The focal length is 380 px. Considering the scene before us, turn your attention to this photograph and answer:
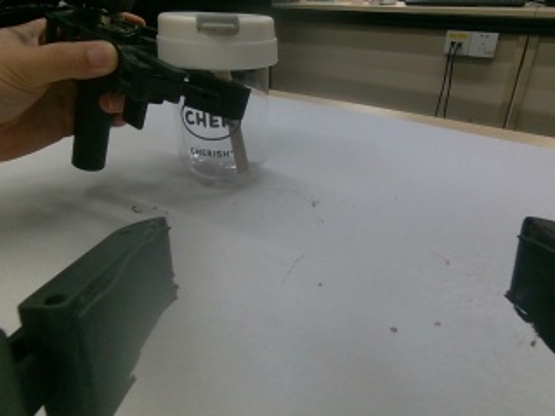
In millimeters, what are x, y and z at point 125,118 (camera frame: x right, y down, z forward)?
(-105, -62, 271)

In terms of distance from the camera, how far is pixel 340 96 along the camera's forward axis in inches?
63.66

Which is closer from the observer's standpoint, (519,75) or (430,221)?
(430,221)

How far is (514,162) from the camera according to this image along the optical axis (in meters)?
0.34

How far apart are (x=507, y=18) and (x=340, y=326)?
1415 millimetres

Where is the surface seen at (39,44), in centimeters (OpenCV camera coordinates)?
(-15.0, -10.4, 25.0)

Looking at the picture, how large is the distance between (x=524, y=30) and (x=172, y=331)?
146.1 cm

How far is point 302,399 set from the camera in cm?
14.8

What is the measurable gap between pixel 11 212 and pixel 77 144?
2.69 inches

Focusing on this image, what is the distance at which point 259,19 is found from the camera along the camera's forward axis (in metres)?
0.26

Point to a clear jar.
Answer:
[214, 144]

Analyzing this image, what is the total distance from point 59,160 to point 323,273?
11.61 inches

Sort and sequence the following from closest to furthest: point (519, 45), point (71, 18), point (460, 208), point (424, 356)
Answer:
point (424, 356) < point (71, 18) < point (460, 208) < point (519, 45)

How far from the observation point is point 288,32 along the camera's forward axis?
1.60 m

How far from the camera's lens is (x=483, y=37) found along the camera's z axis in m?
1.23

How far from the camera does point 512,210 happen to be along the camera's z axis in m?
0.26

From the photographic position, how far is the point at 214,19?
0.24m

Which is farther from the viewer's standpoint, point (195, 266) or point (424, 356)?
point (195, 266)
